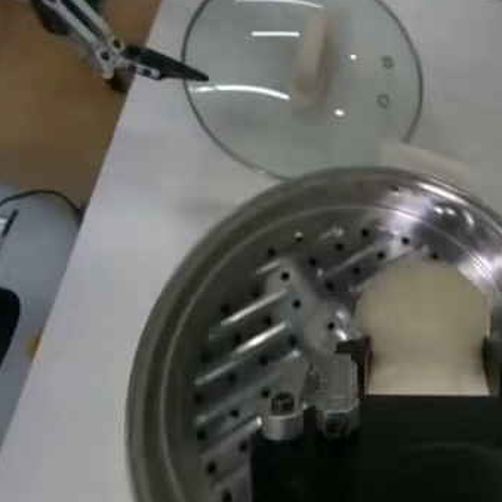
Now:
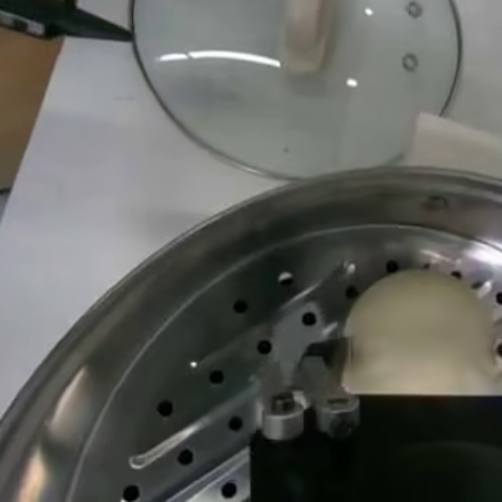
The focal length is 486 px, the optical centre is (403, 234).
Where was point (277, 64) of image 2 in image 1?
[286, 97]
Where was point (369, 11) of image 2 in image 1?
[353, 56]
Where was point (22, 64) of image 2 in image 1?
[46, 83]
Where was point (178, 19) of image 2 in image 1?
[215, 63]
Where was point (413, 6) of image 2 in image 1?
[387, 60]
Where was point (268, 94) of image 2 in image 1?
[279, 119]
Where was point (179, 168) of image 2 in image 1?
[213, 170]
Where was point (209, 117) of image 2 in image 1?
[236, 134]
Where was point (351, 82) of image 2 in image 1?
[339, 112]
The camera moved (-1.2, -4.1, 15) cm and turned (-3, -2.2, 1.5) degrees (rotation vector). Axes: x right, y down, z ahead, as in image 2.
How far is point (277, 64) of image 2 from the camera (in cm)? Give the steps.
Match in image 1: (286, 97)
Lens distortion: small
Corrected for the turn = (286, 97) rotated by (3, 2.2, -1.5) degrees = (300, 73)
Shift in x = 300 - 277 = 23 px
Pixels from centre = 300 - 403 = -103 px
Depth = (focal length × move right - pixels from centre × move ahead) / shift = (486 × (-1.2) - (-103) × 15) / 23 = (-583.2 - (-1545)) / 23 = 961.8 / 23 = 41.8 cm
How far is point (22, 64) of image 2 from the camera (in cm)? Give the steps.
Match in image 1: (46, 83)
Lens distortion: too large to triangulate
Estimated depth ≈ 107.7 cm
